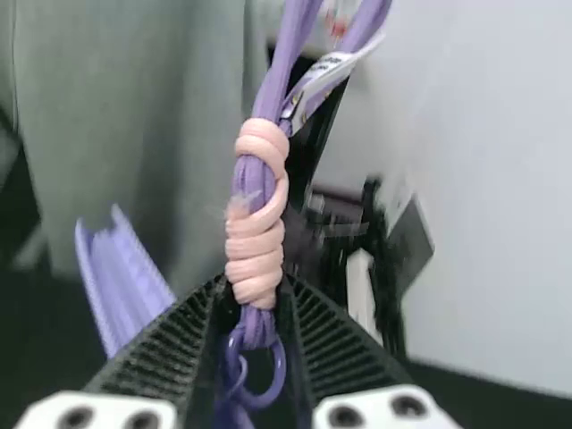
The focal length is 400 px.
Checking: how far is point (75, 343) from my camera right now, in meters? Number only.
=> 0.323
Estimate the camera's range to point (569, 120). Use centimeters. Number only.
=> 62.5
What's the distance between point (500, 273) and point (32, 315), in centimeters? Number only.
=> 73.6
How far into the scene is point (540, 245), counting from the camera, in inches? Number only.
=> 25.9
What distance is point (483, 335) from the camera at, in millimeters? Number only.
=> 776
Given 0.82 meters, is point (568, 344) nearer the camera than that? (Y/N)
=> Y
